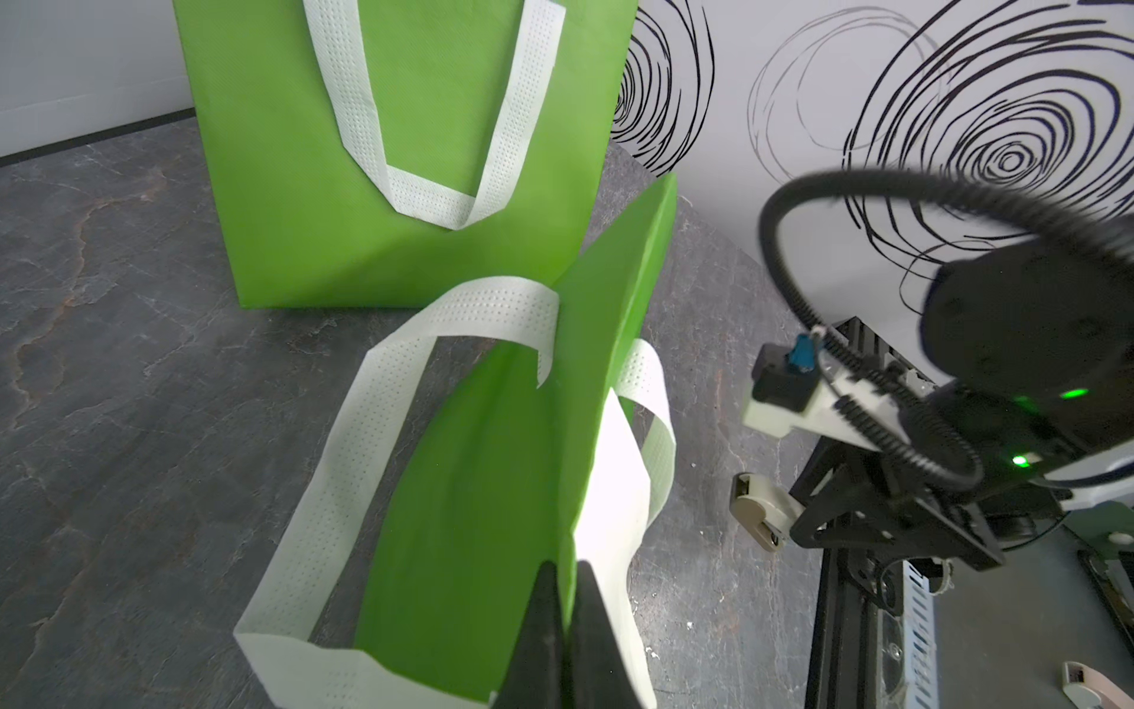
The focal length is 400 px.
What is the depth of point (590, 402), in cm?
10.1
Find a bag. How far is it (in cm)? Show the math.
Position in the image: (482, 153)
Opposite edges: (205, 153), (605, 153)
Span in the image = 605 - 205 = 400 px
True span ~ 23.8 cm
Distance = focal length * true span / span in the image = 400 * 23.8 / 400 = 23.8 cm
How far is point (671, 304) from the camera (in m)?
0.483
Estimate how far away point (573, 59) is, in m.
0.249
